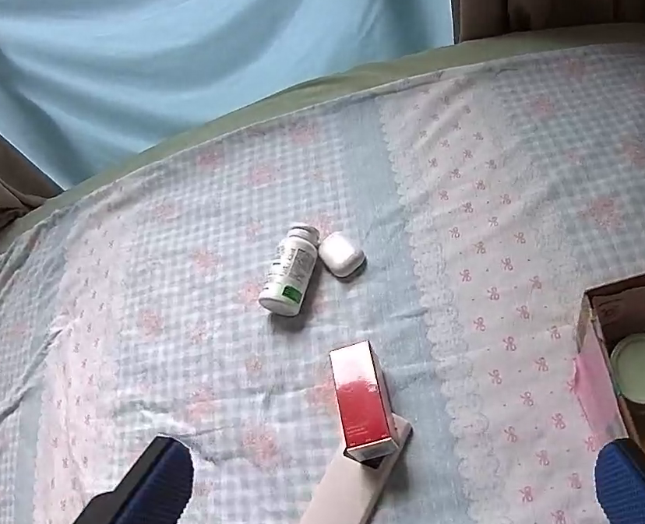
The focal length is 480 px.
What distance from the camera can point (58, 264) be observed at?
802mm

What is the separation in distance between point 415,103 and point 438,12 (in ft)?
1.24

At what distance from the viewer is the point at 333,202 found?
641 mm

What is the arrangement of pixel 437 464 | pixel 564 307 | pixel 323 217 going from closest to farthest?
pixel 437 464
pixel 564 307
pixel 323 217

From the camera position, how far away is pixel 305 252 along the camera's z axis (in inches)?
22.22

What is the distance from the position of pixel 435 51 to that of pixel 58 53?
836mm

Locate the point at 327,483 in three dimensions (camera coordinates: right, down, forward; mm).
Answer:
(1, 213, 428)

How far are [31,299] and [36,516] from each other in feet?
1.35

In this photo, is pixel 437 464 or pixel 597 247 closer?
pixel 437 464

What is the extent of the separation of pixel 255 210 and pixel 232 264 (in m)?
0.09

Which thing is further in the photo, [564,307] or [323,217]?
[323,217]

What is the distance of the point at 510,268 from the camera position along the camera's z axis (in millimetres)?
498

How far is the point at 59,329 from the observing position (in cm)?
71.2

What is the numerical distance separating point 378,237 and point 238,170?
28.3 cm

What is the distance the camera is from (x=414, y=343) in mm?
493

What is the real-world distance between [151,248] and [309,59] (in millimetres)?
575

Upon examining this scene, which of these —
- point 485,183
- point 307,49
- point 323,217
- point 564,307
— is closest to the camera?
point 564,307

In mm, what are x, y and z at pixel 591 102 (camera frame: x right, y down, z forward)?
(381, -245, 590)

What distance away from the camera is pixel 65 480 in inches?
21.45

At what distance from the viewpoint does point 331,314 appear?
55.0cm

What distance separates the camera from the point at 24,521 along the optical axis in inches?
21.00

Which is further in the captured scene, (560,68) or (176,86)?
(176,86)

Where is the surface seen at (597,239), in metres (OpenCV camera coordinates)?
(0.308, -0.031, 0.475)
